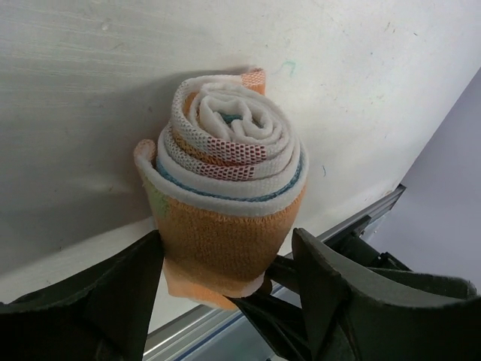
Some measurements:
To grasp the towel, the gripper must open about 2.6 inches.
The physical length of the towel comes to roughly 4.0 inches.
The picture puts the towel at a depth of 4.0 inches.
